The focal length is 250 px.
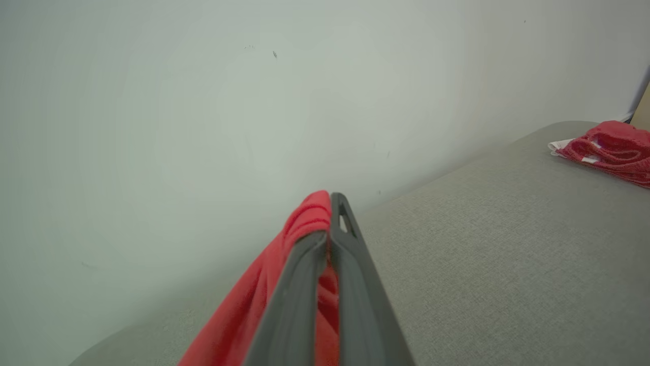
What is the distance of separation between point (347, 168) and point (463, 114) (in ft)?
0.990

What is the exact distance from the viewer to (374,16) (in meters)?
0.383

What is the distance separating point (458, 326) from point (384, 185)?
33.8cm

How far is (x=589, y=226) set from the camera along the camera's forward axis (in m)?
0.295

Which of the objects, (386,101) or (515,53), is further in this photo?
(515,53)

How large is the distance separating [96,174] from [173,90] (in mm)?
153

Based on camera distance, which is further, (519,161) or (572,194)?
(519,161)

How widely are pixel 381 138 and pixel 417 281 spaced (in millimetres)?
286

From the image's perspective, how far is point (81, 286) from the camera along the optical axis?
14.53 inches

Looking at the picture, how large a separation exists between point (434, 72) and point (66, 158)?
1.939 ft

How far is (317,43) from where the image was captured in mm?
367

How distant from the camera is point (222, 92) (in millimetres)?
343

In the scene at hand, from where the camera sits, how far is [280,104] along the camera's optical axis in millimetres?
381

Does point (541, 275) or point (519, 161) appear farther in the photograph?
point (519, 161)

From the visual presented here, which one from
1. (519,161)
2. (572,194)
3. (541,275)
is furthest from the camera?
(519,161)

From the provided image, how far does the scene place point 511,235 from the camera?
305 mm

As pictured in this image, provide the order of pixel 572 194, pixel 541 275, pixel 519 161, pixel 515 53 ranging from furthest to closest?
1. pixel 515 53
2. pixel 519 161
3. pixel 572 194
4. pixel 541 275

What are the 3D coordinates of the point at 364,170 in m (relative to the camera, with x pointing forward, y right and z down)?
(0.501, 0.086, -0.014)

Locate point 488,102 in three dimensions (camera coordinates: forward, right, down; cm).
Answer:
(56.0, 38.7, -17.2)

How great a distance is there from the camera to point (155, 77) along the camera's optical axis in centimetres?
30.7

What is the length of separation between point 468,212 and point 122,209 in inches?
19.64

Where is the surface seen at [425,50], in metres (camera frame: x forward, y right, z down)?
(0.442, 0.188, -0.229)

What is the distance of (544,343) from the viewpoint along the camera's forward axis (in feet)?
0.659
